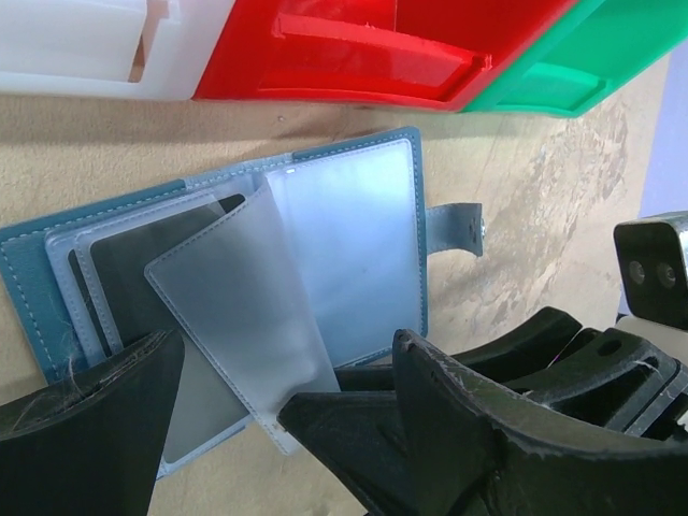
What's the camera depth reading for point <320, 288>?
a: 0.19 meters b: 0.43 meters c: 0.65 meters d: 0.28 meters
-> a
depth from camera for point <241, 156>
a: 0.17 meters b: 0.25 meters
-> a
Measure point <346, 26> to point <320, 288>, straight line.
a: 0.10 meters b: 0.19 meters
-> a
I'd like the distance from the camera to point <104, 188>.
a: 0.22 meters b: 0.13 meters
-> b
